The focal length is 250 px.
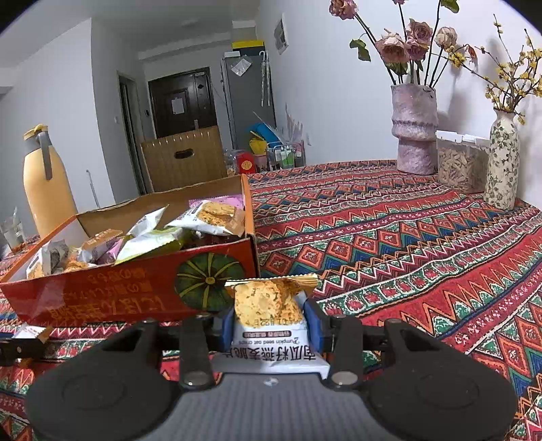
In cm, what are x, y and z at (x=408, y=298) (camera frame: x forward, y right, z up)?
(19.6, 12.0, -4.7)

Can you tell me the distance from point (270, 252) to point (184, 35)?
471.9 cm

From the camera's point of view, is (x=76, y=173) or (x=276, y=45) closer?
(x=276, y=45)

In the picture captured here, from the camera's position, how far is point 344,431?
0.038m

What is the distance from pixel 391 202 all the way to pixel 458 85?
451 mm

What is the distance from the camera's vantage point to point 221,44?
137.42 inches

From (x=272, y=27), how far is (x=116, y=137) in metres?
2.237

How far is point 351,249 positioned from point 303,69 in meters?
1.797

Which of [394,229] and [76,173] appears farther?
[76,173]

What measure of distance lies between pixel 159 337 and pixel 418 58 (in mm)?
647

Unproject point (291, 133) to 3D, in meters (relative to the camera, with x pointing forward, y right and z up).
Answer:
(2.240, 0.183, 1.060)

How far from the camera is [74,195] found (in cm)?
223.5

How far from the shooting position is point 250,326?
11.5 cm

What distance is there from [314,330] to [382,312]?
0.365 feet

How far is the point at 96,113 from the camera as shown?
77.07 inches

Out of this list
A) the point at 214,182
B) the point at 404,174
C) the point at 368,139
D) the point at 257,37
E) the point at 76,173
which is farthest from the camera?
the point at 257,37

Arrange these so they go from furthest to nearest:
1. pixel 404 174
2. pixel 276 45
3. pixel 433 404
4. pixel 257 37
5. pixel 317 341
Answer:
pixel 257 37 > pixel 276 45 > pixel 404 174 > pixel 317 341 > pixel 433 404

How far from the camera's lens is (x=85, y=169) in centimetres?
216.6

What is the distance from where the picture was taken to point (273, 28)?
1.870m

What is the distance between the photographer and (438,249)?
0.253 meters

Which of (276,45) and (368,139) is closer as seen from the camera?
(368,139)

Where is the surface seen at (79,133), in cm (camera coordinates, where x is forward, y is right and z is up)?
(196.6, -211.9, 122.4)

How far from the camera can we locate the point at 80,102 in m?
1.812
